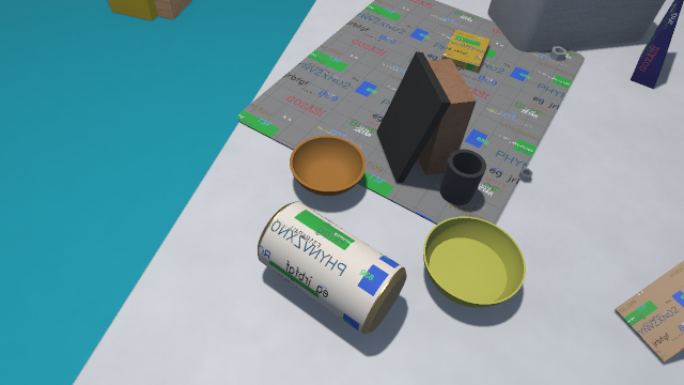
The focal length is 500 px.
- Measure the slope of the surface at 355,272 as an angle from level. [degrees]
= 16
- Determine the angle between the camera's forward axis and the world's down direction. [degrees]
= 40
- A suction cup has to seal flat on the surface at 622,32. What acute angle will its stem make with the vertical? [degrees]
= 90
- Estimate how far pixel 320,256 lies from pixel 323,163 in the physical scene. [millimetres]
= 168
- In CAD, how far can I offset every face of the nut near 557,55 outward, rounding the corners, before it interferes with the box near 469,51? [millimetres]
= 88
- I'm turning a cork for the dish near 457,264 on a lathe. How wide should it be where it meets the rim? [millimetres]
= 91
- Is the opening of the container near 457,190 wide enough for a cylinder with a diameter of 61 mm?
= no
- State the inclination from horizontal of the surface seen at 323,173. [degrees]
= 0
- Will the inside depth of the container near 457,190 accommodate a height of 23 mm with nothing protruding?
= yes
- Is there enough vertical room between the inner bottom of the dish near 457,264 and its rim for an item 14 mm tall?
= yes
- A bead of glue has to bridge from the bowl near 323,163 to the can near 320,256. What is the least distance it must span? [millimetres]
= 31
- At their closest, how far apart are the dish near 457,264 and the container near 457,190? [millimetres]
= 35
